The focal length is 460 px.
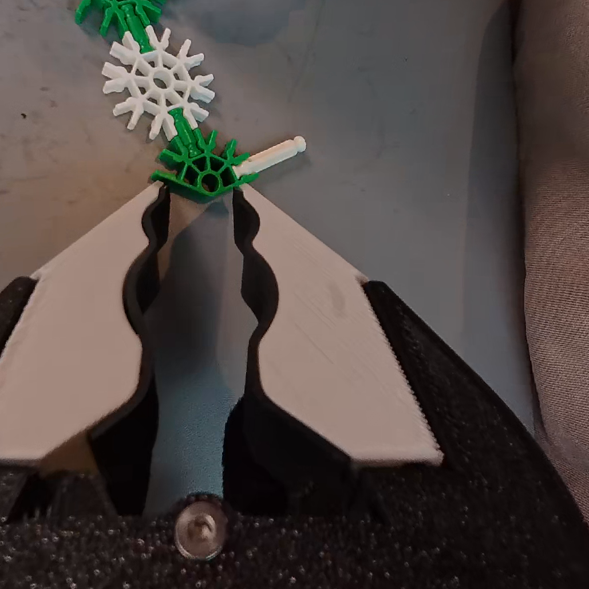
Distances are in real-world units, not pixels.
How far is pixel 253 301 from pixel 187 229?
5.4cm

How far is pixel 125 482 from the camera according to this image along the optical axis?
139 mm

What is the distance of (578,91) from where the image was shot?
8.16 inches

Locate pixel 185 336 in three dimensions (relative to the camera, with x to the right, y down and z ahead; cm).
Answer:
(-3.7, 1.3, 15.1)

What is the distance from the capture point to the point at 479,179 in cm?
23.0

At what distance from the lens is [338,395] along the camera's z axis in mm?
77

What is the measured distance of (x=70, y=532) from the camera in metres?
0.051

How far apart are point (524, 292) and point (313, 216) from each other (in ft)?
0.390

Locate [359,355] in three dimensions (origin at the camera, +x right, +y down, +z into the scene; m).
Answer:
(0.010, 0.010, 0.085)

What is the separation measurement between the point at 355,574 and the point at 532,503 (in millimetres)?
28

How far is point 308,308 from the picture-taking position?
0.092 m

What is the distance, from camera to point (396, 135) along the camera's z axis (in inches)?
8.02

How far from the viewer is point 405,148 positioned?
0.676 feet

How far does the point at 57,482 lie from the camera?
6.1 centimetres

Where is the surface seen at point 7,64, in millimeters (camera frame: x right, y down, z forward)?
(-87, -70, 120)
